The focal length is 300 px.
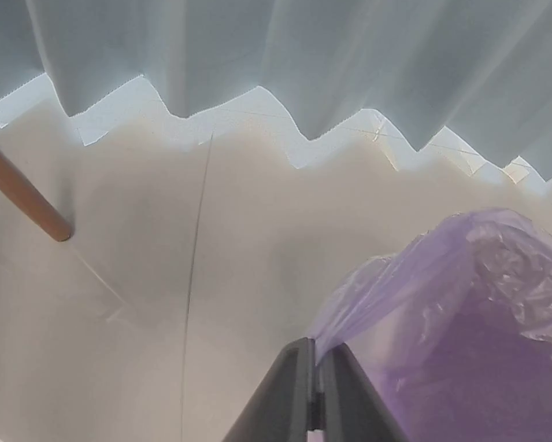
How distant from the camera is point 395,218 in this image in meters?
0.453

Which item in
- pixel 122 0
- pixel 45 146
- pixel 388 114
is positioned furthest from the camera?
pixel 388 114

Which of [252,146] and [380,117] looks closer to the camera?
[252,146]

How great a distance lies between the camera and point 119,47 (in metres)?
0.368

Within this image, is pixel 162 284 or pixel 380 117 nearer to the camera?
pixel 162 284

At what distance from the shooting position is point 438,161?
0.536 meters

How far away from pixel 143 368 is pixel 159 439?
0.078 m

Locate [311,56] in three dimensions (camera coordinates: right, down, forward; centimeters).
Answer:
(4.4, -21.5, 35.6)

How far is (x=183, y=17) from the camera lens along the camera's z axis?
0.910ft

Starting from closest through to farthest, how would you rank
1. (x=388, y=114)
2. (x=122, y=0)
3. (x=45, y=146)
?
(x=122, y=0)
(x=45, y=146)
(x=388, y=114)

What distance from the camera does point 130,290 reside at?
33.7 cm

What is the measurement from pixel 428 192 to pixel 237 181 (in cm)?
33.4

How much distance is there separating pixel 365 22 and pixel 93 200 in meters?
0.402

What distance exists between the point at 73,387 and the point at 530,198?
886 millimetres

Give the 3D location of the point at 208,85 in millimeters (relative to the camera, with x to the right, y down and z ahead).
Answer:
(-98, -187, 392)

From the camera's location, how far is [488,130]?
1.598 ft

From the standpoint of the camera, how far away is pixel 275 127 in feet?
1.606

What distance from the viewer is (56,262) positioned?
1.086 ft

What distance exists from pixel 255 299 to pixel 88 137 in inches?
13.54

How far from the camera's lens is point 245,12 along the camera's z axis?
32.6 centimetres

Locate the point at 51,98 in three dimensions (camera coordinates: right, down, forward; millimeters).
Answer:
(-392, -198, 427)

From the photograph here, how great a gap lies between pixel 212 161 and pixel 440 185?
407 millimetres
